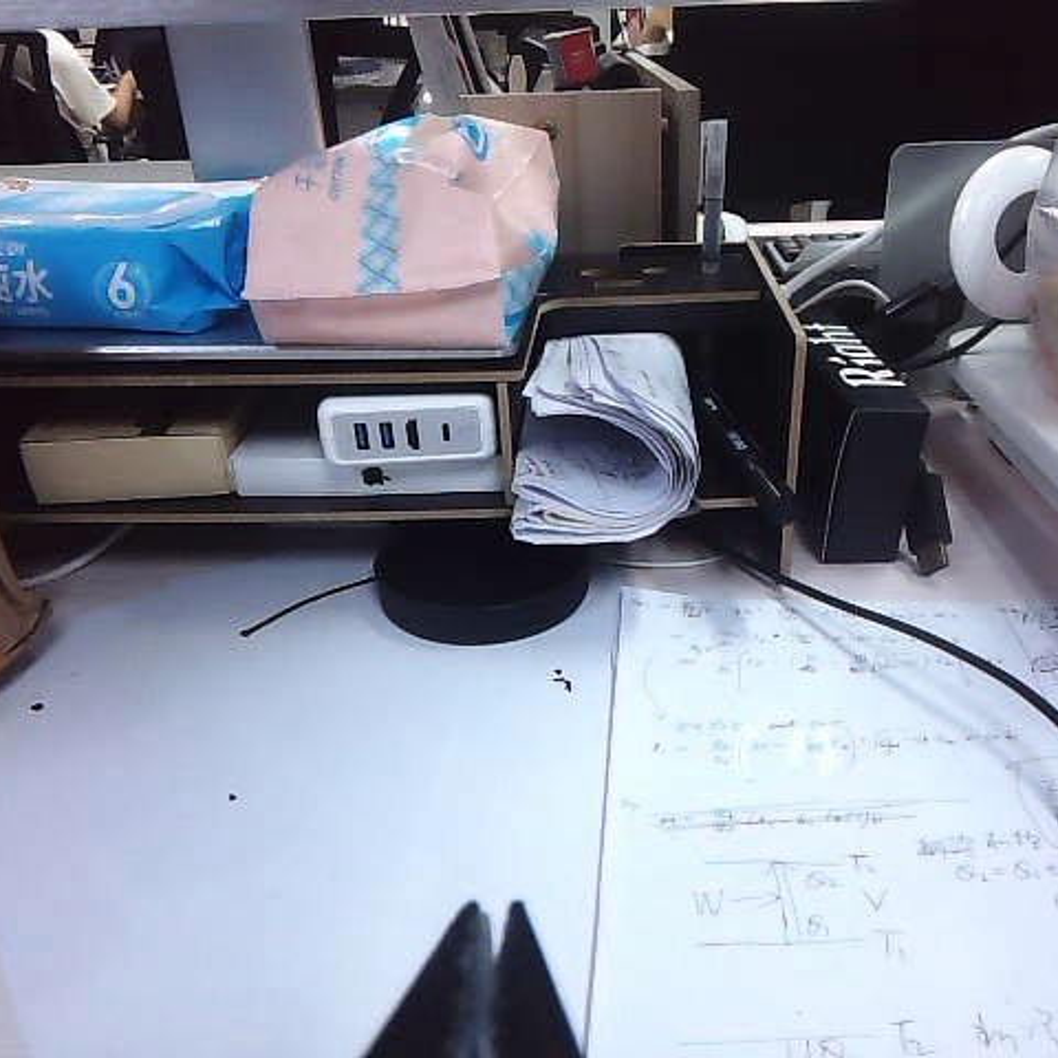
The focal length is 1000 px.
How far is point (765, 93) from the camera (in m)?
0.91
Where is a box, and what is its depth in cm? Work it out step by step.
Location: (153, 452)
Endpoints: (23, 460), (232, 448)
Size in the image = sqrt((232 - 23)^2 + (460 - 448)^2) = 209 px
True size ≈ 9.3 cm
Depth = focal length * true size / size in the image = 1000 * 9.3 / 209 = 44.5 cm
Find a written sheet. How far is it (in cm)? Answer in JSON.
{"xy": [854, 869], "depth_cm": 31.7}
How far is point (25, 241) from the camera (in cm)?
43.0
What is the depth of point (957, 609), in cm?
45.1
